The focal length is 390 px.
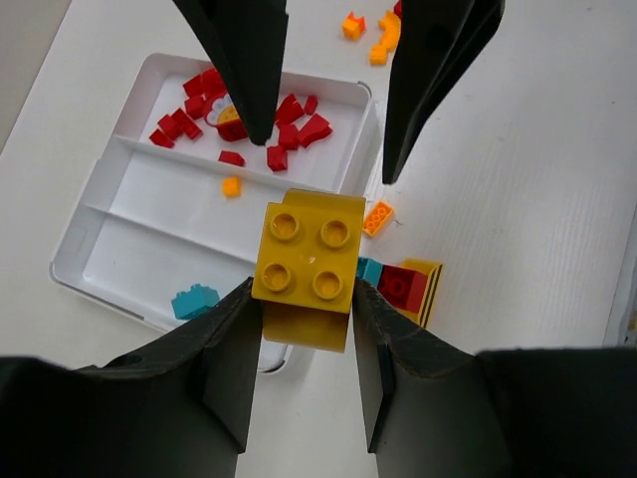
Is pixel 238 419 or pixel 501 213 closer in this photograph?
pixel 238 419

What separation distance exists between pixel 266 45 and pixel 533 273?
0.276 metres

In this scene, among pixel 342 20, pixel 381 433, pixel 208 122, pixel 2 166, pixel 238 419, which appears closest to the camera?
pixel 381 433

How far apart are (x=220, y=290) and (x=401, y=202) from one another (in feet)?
0.630

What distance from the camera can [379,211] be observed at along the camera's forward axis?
1.177 ft

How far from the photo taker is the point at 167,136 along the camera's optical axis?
16.62 inches

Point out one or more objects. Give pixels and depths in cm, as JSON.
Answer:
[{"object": "tray", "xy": [62, 266], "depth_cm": 39.7}, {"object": "yellow brick", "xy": [307, 257], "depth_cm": 12.2}]

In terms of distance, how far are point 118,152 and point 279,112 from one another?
0.184 m

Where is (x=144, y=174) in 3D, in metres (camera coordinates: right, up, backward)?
(-0.196, 0.077, -0.430)

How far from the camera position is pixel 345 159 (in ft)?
1.237

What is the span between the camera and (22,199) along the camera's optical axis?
468mm

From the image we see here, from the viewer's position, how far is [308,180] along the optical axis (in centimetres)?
38.1

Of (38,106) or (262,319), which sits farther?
(38,106)

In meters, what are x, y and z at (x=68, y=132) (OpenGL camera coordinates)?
(-0.311, 0.137, -0.473)

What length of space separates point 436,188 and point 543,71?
0.147 meters

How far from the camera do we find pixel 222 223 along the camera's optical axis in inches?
15.50

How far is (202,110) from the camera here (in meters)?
0.420

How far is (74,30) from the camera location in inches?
19.96
